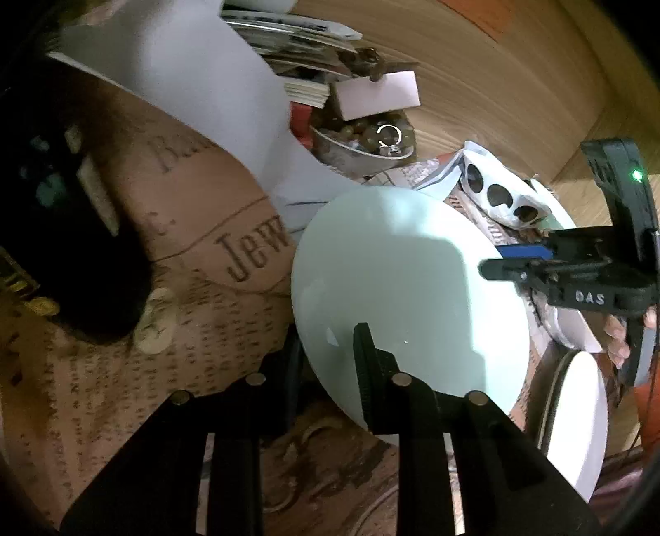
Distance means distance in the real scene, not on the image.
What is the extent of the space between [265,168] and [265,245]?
0.134ft

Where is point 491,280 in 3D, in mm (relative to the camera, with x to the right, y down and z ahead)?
(133, 12, 178)

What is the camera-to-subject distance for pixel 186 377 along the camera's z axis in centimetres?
9.8

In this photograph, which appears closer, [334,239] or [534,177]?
[334,239]

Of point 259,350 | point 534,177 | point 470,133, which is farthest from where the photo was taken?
point 534,177

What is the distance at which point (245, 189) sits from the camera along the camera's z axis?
0.344ft

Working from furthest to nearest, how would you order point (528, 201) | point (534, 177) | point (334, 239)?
point (534, 177), point (528, 201), point (334, 239)

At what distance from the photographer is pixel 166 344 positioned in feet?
0.335

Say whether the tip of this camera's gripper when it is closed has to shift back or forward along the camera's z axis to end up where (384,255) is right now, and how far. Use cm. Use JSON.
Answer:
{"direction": "forward", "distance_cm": 4.3}

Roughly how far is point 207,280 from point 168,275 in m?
0.027

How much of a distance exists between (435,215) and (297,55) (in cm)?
15.9

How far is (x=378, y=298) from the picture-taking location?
15.6cm

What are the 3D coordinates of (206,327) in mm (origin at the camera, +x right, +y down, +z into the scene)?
(-61, 30, 113)

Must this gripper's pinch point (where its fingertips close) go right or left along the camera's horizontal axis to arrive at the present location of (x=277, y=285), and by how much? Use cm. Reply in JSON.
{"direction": "left", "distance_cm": 2.6}

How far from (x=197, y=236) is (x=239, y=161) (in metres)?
0.039

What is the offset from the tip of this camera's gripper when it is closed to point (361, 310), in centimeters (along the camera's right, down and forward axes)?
(1.9, -0.9, 1.6)

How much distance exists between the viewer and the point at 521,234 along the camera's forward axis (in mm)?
272

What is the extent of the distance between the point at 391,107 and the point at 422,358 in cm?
18.9

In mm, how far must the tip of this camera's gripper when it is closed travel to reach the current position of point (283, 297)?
31

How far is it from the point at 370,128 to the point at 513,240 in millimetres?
223

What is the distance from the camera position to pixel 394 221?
18.7cm

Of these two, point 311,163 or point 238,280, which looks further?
point 311,163

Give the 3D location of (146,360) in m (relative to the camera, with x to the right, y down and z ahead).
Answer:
(-0.090, 0.047, 0.094)

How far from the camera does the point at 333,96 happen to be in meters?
0.163

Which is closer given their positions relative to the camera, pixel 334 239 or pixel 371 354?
pixel 371 354

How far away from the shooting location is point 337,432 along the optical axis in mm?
103

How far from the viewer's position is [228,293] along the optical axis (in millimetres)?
123
